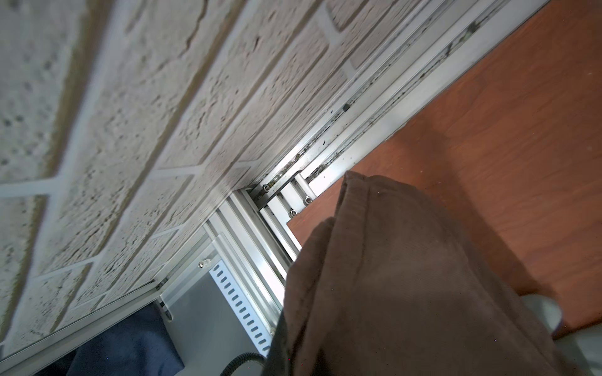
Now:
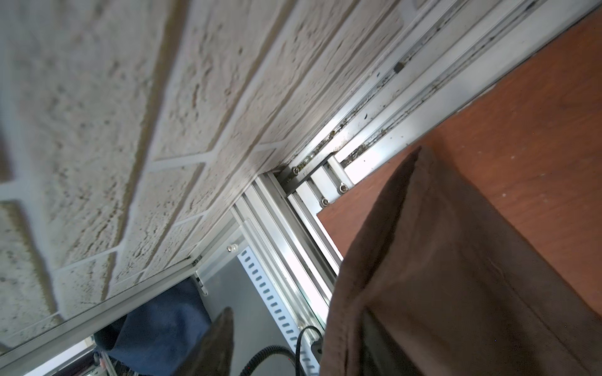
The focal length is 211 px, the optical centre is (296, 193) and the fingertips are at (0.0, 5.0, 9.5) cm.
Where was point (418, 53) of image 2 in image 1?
[359, 98]
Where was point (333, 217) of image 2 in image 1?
[301, 225]
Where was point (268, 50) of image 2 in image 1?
[255, 92]
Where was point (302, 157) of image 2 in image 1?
[271, 176]
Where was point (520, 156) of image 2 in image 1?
[426, 170]
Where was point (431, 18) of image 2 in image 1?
[366, 75]
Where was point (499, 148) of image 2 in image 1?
[412, 165]
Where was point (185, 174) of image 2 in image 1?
[176, 184]
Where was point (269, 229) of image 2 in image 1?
[243, 241]
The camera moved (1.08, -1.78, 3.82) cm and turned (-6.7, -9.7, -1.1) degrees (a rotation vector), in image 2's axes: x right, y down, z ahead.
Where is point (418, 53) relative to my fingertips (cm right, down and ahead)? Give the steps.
Match in image 1: (359, 98)
Lens distortion: small
Corrected for the turn = (359, 98) rotated by (6.7, 9.7, 1.1) degrees = (409, 60)
Disparity in x = 409 - 418 = -9 px, too small to triangulate
Estimated depth ~ 18.4 cm
Right of the camera ~ 10.6 cm
Down from the camera ~ -11.5 cm
From the fingertips = (right, down, depth) - fingertips = (10.6, -11.5, 18.4) - (0.0, 5.0, 9.5) = (10.6, -16.5, 8.9) cm
Between the fingers? no
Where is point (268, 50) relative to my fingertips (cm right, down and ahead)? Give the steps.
Match in image 1: (255, 92)
Lens distortion: small
Corrected for the turn = (255, 92) rotated by (6.7, 9.7, 1.1) degrees = (292, 61)
Disparity in x = 292 - 268 = 24 px
Pixels from centre = 292 - 296 = -4 px
Depth = (focal length * move right - pixels from centre * move ahead) / disparity = (211 * 1.08 - (-4) * 3.82) / 24 = (227.88 - (-15.28)) / 24 = 243.16 / 24 = 10.1 cm
Right of the camera ~ -1.3 cm
Down from the camera ~ -6.4 cm
From the fingertips = (right, down, depth) - fingertips = (-1.3, -6.4, 10.1) - (0.0, 5.0, 9.5) = (-1.3, -11.4, 0.6) cm
Between the fingers? no
